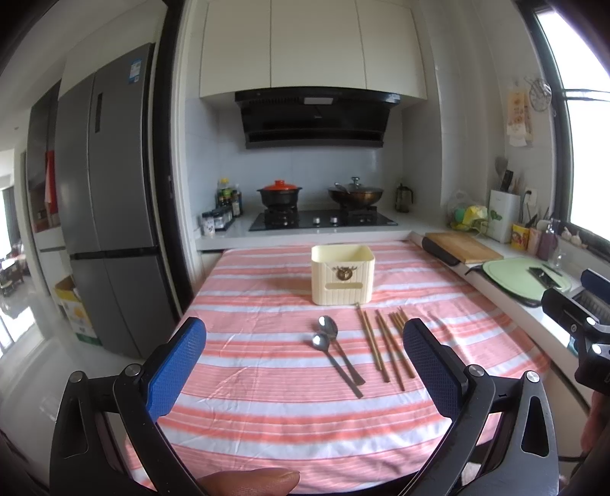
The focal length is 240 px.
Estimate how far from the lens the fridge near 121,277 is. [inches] Approximately 39.0 inches
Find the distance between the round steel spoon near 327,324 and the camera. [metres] Approximately 0.504 metres
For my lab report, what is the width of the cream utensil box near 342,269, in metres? Approximately 0.155 metres
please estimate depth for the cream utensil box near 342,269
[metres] Approximately 0.567 metres
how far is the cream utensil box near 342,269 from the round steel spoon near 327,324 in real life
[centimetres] Approximately 14.0 centimetres
